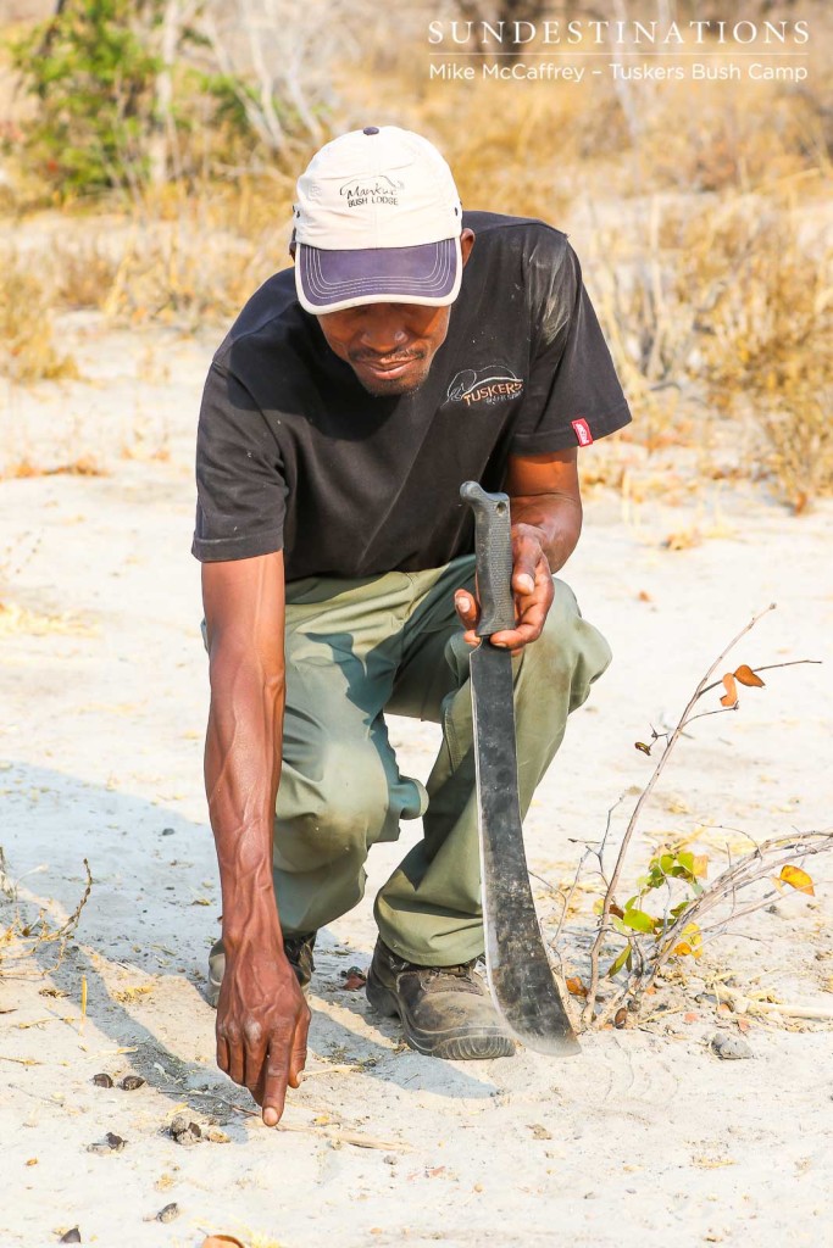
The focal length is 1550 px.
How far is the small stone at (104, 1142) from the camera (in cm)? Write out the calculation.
Edge pixels: (87, 1148), (126, 1142)
Real span ≈ 6.0 cm
Span in the image = sqrt((126 - 87)^2 + (1148 - 1142)^2) = 39 px
Depth = focal length * real span / span in the image = 1550 * 6.0 / 39 = 238.5 cm
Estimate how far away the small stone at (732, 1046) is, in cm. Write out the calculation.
Edge pixels: (710, 1045), (753, 1054)
Real span ≈ 7.8 cm
Span in the image = sqrt((753 - 710)^2 + (1054 - 1045)^2) = 44 px
Depth = focal length * real span / span in the image = 1550 * 7.8 / 44 = 274.8 cm
